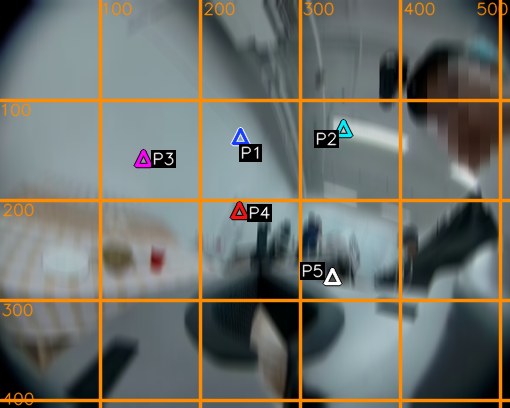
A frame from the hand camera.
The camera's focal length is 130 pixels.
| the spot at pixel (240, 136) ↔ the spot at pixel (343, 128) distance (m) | 1.64 |
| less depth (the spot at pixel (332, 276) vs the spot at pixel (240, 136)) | spot at pixel (332, 276) |
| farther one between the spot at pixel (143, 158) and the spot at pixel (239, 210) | spot at pixel (239, 210) |
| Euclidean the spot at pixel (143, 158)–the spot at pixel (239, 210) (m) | 1.58 |
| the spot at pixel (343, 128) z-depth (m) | 1.64 |
